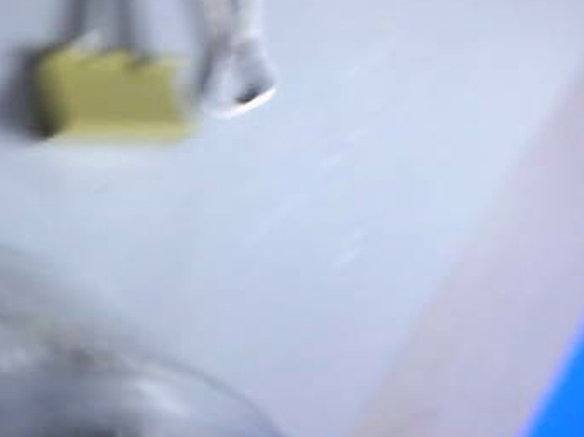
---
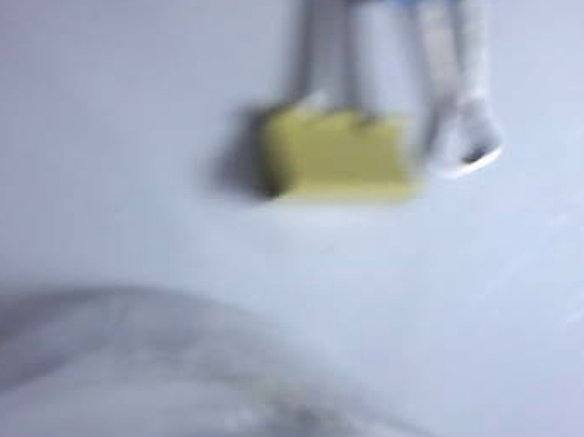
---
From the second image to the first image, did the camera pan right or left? right
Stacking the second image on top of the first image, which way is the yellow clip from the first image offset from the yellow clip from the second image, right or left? left
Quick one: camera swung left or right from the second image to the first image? right
